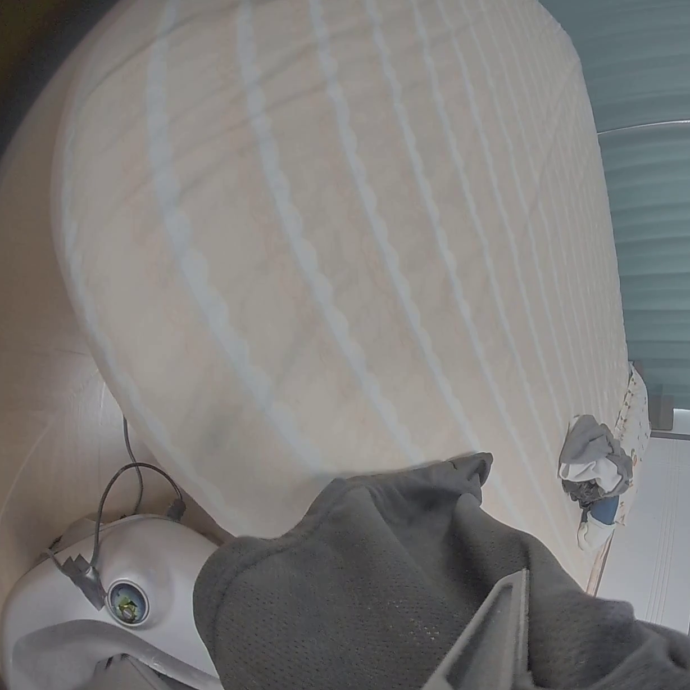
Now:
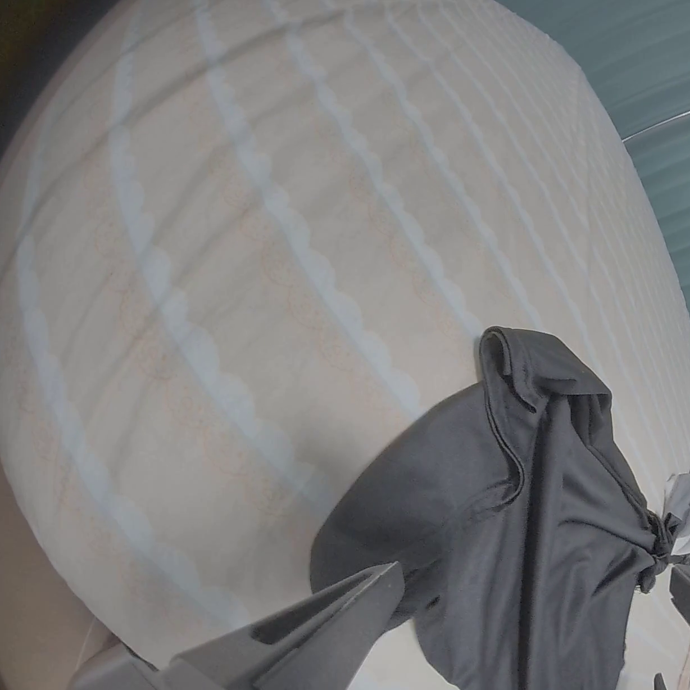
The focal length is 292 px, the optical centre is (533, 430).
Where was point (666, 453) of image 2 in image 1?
[574, 393]
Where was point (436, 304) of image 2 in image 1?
[411, 188]
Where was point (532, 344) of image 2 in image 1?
moved
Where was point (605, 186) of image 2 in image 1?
[565, 161]
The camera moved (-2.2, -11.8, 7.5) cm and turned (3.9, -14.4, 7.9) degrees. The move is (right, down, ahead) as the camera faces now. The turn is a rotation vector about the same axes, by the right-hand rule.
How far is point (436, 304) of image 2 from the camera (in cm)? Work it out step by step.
Match in image 1: (411, 188)
Lens distortion: too large to triangulate
Depth by eye ≈ 18.7 cm
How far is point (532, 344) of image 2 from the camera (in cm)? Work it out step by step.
Match in image 1: it moved, so can't triangulate
Depth by eye ≈ 21.1 cm
